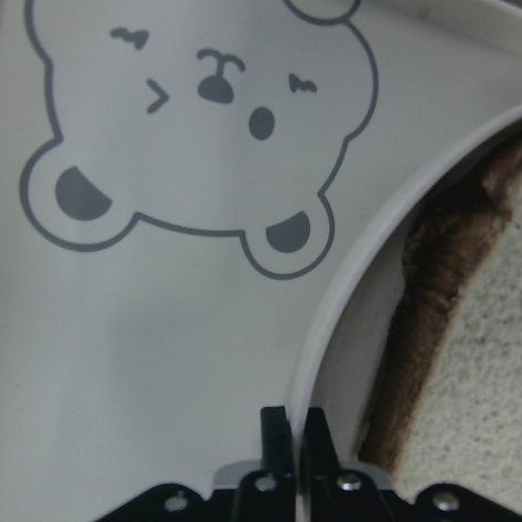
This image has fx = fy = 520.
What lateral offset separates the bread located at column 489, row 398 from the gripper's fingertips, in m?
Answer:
right by 0.067 meters
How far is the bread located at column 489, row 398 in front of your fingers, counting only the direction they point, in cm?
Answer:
1.3 centimeters
